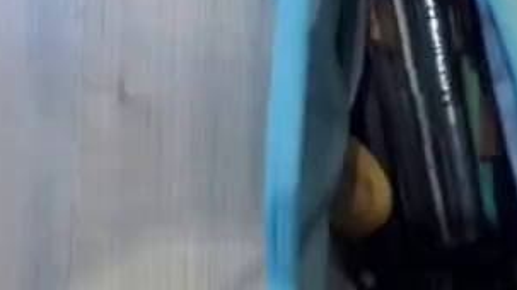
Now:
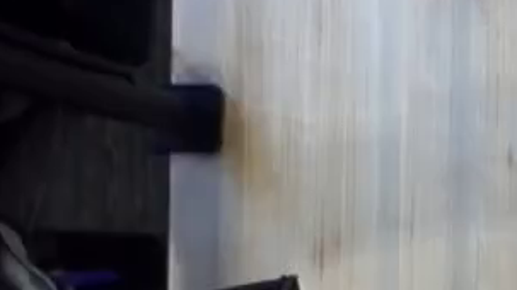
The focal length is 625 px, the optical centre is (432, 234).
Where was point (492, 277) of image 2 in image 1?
[91, 269]
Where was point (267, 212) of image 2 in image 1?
out of view
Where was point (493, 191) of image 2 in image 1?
[95, 140]
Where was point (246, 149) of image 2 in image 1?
out of view
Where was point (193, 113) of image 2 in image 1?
out of view
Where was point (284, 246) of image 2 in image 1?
out of view
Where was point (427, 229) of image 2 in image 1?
out of view
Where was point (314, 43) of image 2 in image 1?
out of view
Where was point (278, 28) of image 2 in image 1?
out of view
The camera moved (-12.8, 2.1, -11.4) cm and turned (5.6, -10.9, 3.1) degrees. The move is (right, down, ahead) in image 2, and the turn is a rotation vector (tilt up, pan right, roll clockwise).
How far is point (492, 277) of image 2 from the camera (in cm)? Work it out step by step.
Same point in image 1: (91, 269)
Lens distortion: small
Corrected for the turn = (91, 269) rotated by (-5.6, 10.9, -3.1) degrees = (233, 340)
Disparity in x = 233 - 492 = -259 px
Pixels from centre = 233 - 432 = -199 px
Depth = (focal length * move right - pixels from centre * move ahead) / disparity = (625 * (-12.8) - (-199) * (-11.4)) / (-259) = (-8000 - 2268.6) / (-259) = -10268.6 / (-259) = 39.6 cm
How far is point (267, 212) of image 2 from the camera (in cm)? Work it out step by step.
Same point in image 1: out of view, so can't triangulate
Depth ≈ 43.1 cm
